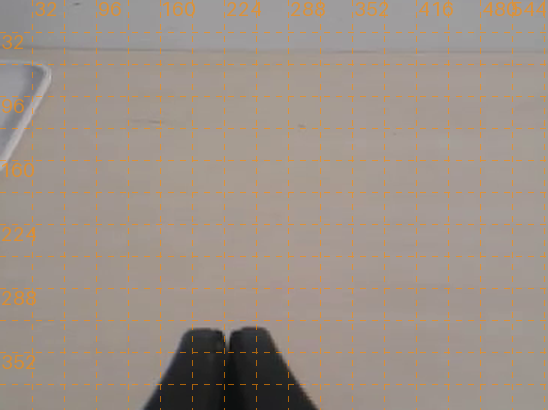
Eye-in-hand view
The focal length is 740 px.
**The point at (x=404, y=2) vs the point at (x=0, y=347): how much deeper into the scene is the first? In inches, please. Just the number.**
12.1

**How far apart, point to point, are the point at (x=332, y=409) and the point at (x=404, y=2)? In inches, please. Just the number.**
17.2

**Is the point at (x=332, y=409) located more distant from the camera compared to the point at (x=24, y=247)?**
no

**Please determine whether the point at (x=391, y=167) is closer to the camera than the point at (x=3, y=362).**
no

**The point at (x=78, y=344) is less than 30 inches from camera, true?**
yes

